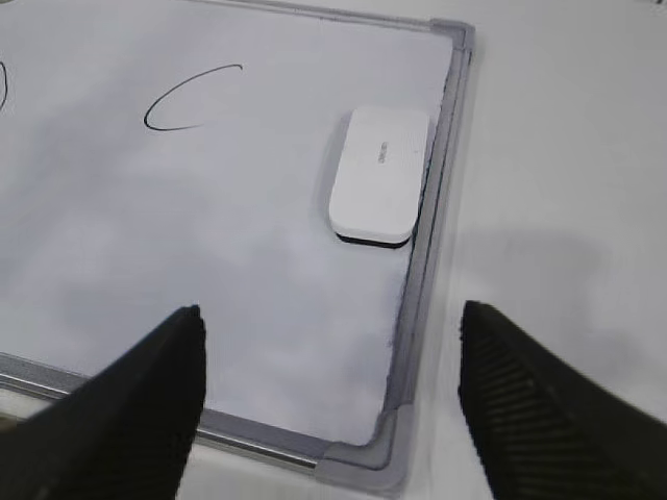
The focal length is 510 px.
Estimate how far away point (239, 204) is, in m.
0.391
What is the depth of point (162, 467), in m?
0.093
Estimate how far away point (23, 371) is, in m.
0.309
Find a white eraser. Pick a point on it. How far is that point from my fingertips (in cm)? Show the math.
Where the fingertips would meet: at (330, 338), depth ≈ 12.1 cm
White eraser: at (373, 205), depth ≈ 36.6 cm
Ahead = object depth - fingertip depth = 36.6 - 12.1 = 24.5 cm
Right of the fingertips ≈ 2.8 cm
Down from the fingertips ≈ -4.4 cm
Straight-line distance = √(ahead² + right² + down²) = √(24.5² + 2.8² + (-4.4)²) = 25.0 cm
